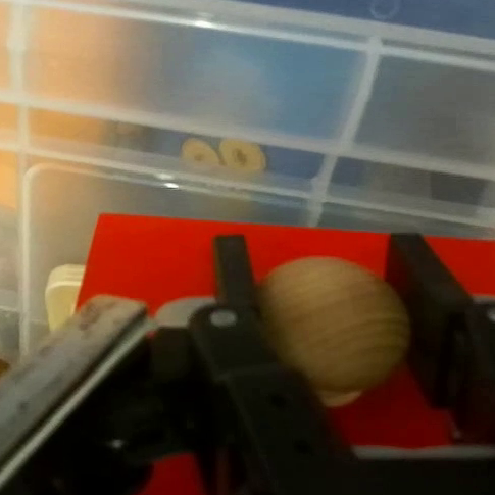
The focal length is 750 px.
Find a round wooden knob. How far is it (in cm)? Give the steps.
Pixel: (333, 308)
Opposite edges: (280, 266), (388, 376)
Span in pixels = sqrt((388 - 280)**2 + (376 - 266)**2) = 154 px
Physical span ~ 3.1 cm
Distance from the camera = focal length * physical span / span in pixels = 750 * 3.1 / 154 = 15.1 cm
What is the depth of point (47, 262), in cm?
23.6
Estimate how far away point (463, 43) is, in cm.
17.4
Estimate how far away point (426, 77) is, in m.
0.18
